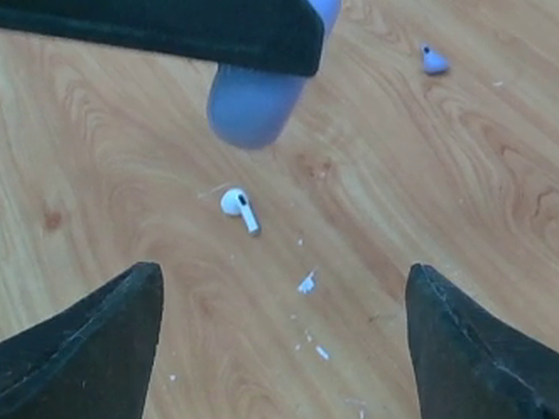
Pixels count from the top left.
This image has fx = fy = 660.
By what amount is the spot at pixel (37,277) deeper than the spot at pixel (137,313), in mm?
273 mm

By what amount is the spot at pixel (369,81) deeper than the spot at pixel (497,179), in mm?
69 mm

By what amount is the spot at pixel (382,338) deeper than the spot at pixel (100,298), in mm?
215 mm

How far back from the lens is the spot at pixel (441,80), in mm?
441 mm

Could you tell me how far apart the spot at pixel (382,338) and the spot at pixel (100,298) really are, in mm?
237 mm

